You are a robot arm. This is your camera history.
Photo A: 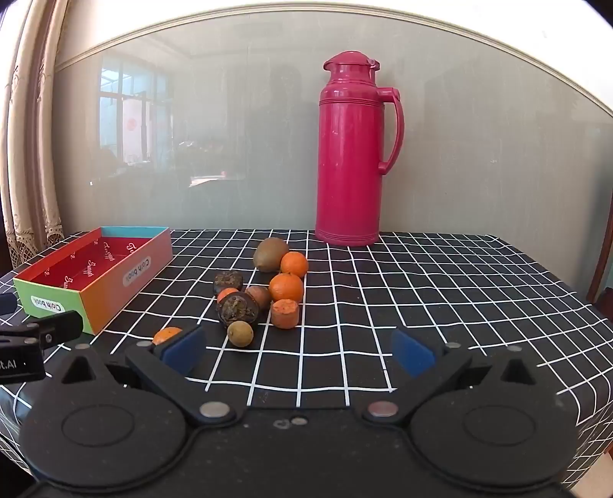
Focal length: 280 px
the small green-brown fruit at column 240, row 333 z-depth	258 mm
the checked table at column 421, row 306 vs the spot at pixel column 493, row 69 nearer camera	The checked table at column 421, row 306
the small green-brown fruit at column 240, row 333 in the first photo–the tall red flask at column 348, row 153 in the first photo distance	376 mm
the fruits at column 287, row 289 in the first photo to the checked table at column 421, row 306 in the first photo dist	172 mm
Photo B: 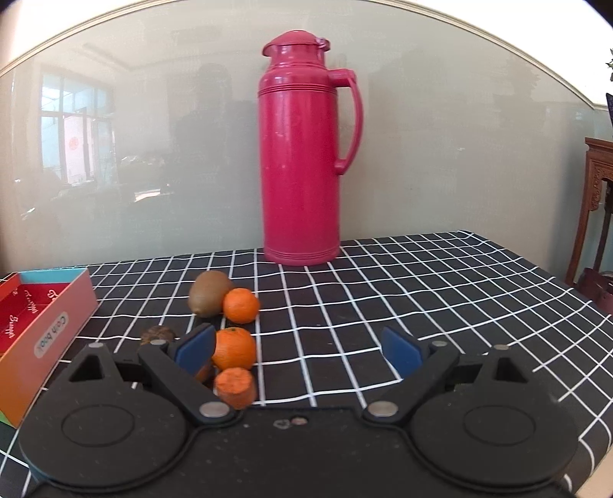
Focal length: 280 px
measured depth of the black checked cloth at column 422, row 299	338 mm
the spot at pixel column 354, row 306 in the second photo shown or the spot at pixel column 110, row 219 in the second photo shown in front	The spot at pixel column 354, row 306 in the second photo shown
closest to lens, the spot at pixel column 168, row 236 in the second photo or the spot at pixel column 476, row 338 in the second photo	The spot at pixel column 476, row 338 in the second photo
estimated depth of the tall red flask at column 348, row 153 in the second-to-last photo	487 mm
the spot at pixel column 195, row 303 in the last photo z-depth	296 mm
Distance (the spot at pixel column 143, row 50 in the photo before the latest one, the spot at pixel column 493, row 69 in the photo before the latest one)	899 mm
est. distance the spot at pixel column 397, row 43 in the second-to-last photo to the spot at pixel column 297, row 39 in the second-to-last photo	230 mm
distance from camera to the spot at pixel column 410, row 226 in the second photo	593 mm
